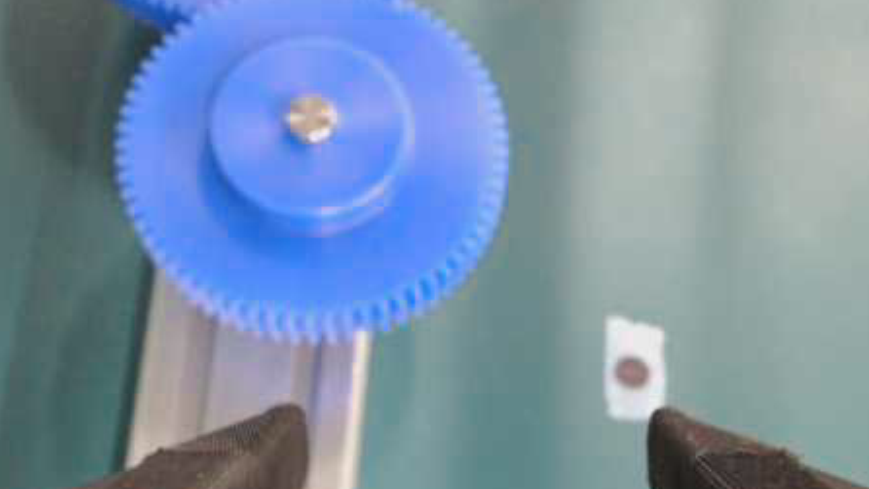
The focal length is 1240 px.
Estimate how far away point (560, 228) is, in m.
0.389
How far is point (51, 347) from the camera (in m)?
0.361
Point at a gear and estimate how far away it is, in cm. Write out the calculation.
Position in the image: (316, 160)
Opposite edges: (117, 161), (507, 161)
Apparent size = 507 - 117 = 390 px
Real size ~ 9.9 cm
Depth = focal length * real size / apparent size = 1240 * 9.9 / 390 = 31.5 cm
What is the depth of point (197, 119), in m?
0.316
